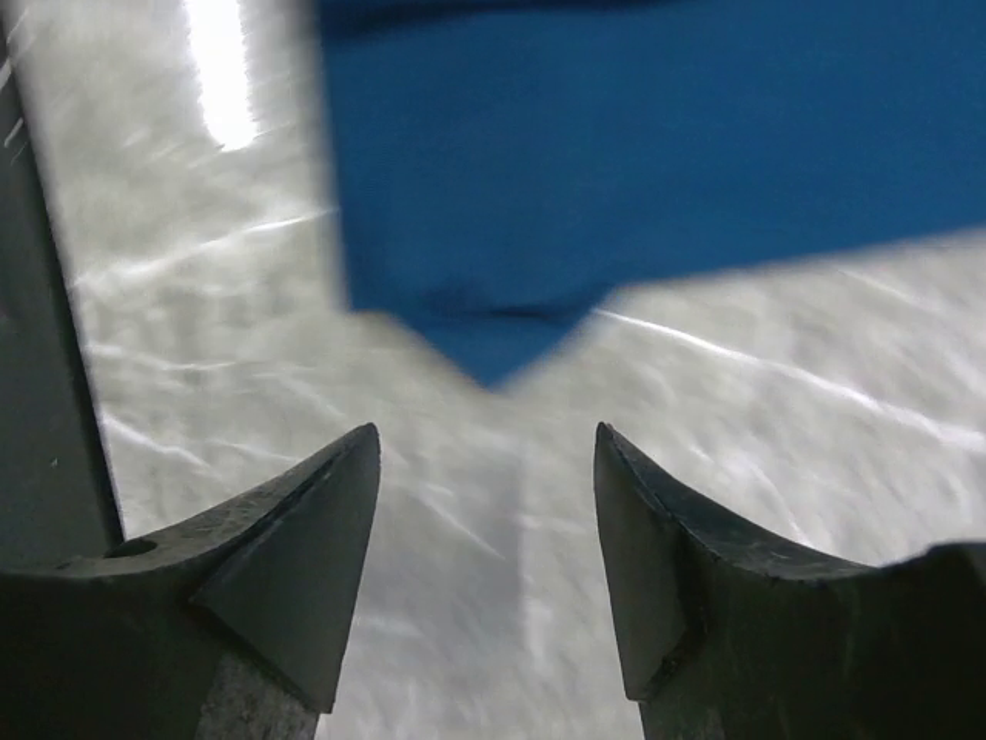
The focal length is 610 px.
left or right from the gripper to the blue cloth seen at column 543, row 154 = right
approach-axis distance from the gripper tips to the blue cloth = 85 mm
